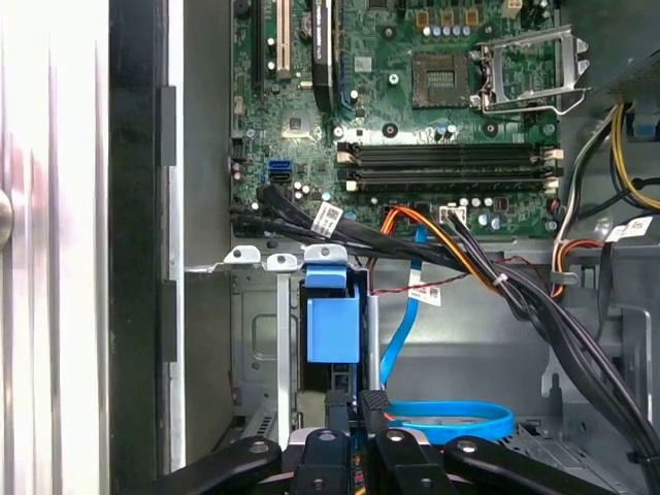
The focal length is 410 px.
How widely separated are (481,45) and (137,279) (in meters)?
0.289

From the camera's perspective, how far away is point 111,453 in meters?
0.152

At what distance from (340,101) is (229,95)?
0.085 metres

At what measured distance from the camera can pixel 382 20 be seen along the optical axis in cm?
30.9

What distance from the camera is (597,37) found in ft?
0.872

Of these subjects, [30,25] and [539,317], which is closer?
[539,317]

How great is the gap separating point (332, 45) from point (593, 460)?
0.314 m

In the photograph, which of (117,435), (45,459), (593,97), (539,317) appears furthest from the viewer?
(45,459)

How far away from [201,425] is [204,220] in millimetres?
120

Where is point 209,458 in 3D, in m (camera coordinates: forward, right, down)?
(0.101, -0.029, 0.051)

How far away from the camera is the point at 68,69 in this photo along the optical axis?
0.337 m

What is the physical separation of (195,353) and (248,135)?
16.5 cm

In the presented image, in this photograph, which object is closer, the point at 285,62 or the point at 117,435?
the point at 117,435

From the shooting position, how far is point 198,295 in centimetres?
24.5

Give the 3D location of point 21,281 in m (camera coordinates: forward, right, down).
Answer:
(0.337, -0.255, 0.024)

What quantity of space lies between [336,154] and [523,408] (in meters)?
0.245

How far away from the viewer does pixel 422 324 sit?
32.2cm

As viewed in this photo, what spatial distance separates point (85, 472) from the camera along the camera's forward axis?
33.4 centimetres

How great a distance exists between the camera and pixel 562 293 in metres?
0.275

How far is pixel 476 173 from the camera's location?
0.294 metres

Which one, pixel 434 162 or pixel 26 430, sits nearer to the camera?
pixel 434 162

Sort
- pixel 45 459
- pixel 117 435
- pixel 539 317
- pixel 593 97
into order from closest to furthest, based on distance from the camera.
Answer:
1. pixel 117 435
2. pixel 539 317
3. pixel 593 97
4. pixel 45 459

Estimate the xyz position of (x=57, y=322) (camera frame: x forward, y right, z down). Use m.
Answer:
(0.336, -0.224, 0.058)
